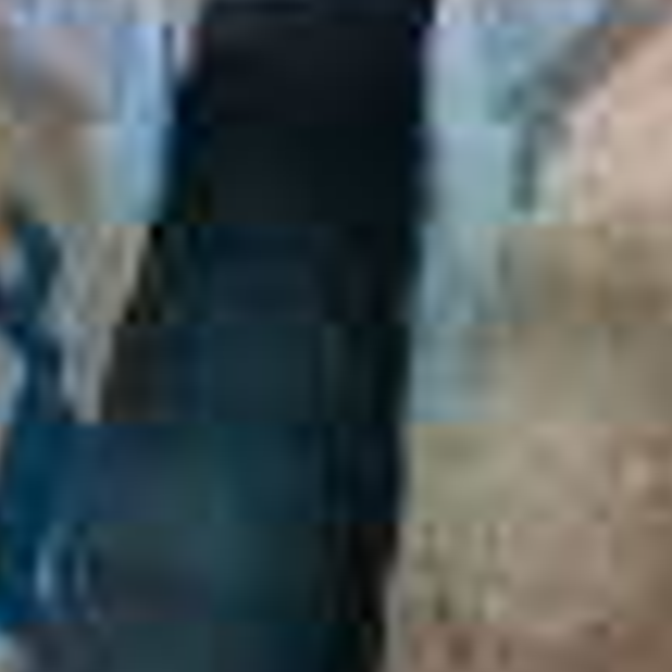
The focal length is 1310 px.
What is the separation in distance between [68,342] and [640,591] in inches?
5.21

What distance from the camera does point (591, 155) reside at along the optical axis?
0.318 m

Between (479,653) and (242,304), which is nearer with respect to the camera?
(242,304)

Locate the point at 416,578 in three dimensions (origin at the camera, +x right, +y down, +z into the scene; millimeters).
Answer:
(17, 50, 269)

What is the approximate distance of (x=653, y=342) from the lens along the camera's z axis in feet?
0.931

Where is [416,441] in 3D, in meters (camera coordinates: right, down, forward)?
(0.018, 0.023, 0.288)

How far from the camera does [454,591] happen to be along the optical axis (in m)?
0.265

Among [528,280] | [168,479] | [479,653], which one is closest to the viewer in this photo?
[168,479]

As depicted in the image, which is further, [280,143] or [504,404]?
[504,404]

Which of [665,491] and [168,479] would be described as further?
[665,491]

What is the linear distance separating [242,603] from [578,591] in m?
0.146

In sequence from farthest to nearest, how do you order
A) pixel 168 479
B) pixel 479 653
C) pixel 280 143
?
pixel 479 653 > pixel 280 143 > pixel 168 479

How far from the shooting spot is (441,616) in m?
0.263

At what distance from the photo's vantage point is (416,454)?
28.6 cm

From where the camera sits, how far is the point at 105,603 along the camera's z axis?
0.126 m

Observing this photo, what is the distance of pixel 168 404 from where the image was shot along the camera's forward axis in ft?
0.453

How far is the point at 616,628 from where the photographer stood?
0.250 m

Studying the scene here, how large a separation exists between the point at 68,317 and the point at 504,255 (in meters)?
0.155

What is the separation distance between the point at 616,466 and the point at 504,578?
0.109ft

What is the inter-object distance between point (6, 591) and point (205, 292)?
45 mm

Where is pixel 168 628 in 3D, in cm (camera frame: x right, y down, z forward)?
(-1.6, 2.7, 12.3)

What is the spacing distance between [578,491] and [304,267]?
0.139m

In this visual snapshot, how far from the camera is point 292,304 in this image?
14.4cm
